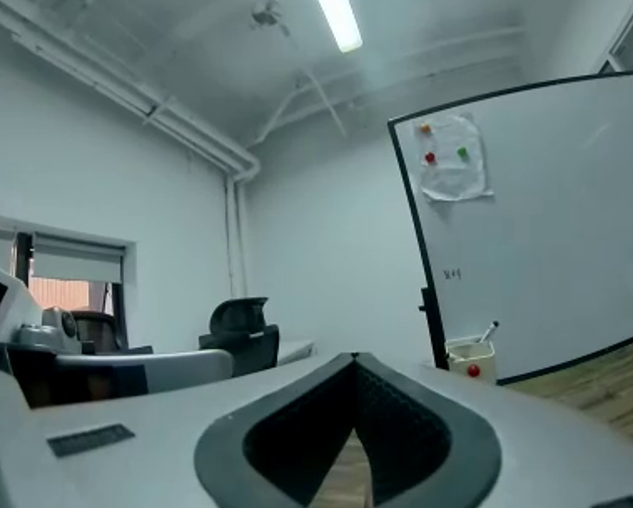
Straight-line distance, the surface at <418, 289> to the holder at <468, 355>: 1.8 metres.
The holder at <468, 355> has a depth from the camera of 0.6 metres.
The camera's distance to the surface at <189, 268> comes out to 2.3 metres.
Ranking the surface at <418, 289> and the surface at <443, 131> by depth, the farther comes out as the surface at <418, 289>.
The surface at <184, 102> has a depth from the camera of 2.4 metres.
The estimated depth of the surface at <349, 142> from the camera is 2.7 metres.
The distance from the camera to the surface at <319, 157> is 2.8 metres.
